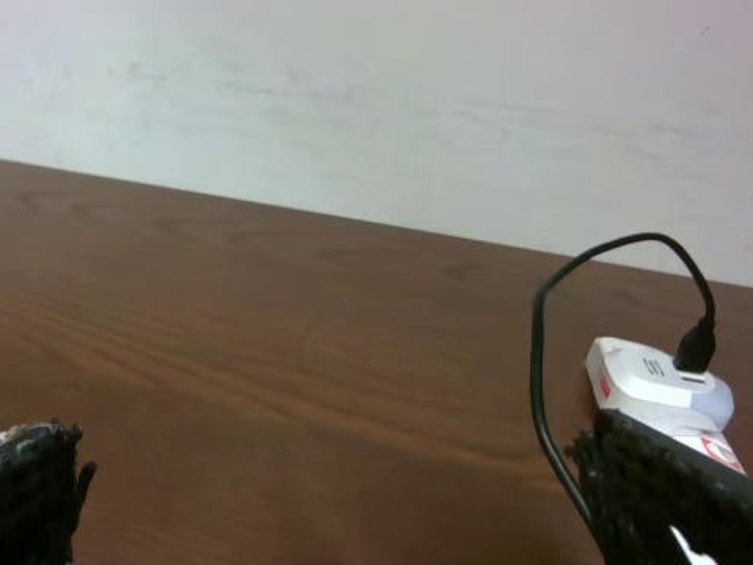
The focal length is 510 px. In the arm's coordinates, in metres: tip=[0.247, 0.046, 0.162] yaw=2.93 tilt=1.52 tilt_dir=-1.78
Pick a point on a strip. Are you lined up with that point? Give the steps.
Strip: pixel (659, 385)
Spot straight below the gripper: below the image
Gap right in the image ≈ 0.216 m
Gap up in the image ≈ 0.178 m
Image right, in the arm's axes = (cos(yaw), sin(yaw)) = (cos(2.93), sin(2.93)) = (-0.978, 0.210)
Image up, in the arm's axes = (-sin(yaw), cos(yaw)) = (-0.210, -0.978)
Move = gap right × image right + gap up × image up = 0.216 × (-0.978, 0.210) + 0.178 × (-0.210, -0.978) = (-0.249, -0.129) m
Target = tip + move = (0.247, 0.046) + (-0.249, -0.129) = (-0.002, -0.083) m
Length of the move = √((-0.249)² + (-0.129)²) = 0.280 m
Lined up (within 0.02 m)? 0.280 ≥ 0.02, so no
